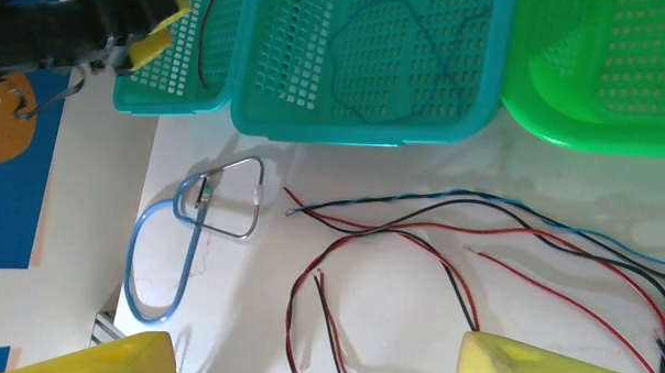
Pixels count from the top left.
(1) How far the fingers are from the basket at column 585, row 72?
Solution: 0.338 m.
